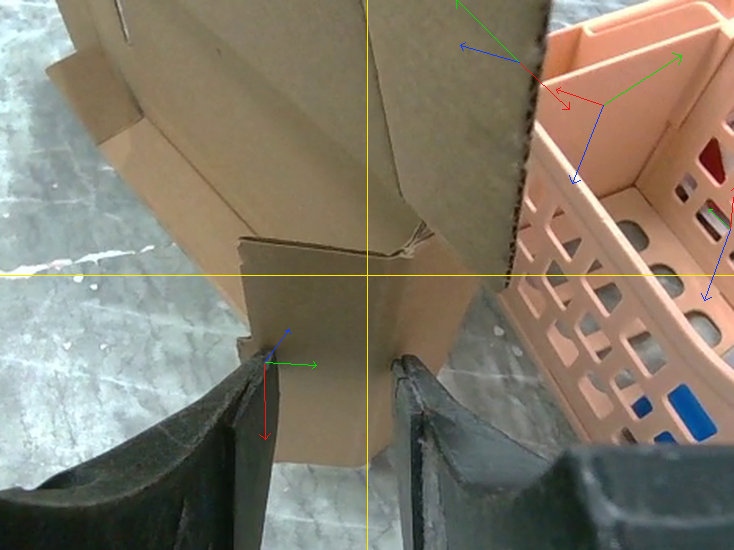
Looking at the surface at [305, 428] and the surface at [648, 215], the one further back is the surface at [648, 215].
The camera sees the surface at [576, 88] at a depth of 196mm.
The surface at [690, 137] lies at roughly 233mm from the camera.
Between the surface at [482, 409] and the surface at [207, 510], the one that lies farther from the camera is the surface at [482, 409].
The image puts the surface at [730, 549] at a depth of 30mm.
